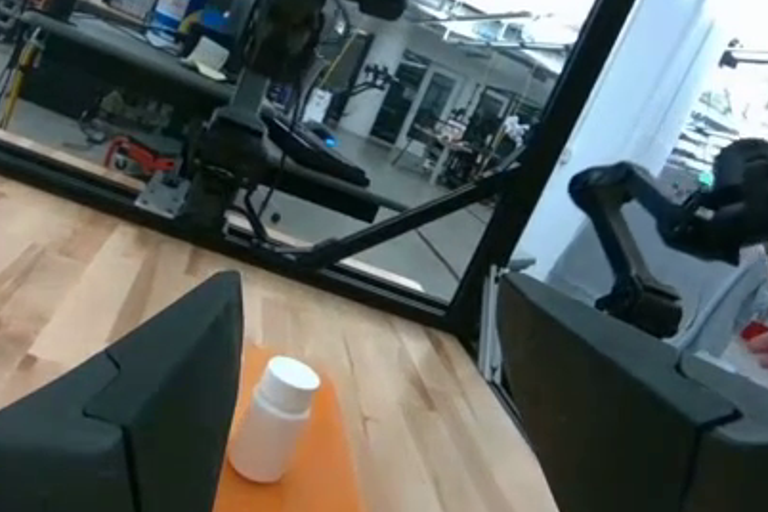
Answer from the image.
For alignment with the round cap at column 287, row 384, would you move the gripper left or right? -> Left
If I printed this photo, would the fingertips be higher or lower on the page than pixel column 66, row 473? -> Higher
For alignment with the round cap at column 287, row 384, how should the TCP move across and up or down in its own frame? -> Left: 1.2 in; down: 7.6 in
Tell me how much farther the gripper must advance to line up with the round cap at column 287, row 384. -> ~9.0 in
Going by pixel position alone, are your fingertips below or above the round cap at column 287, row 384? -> Above
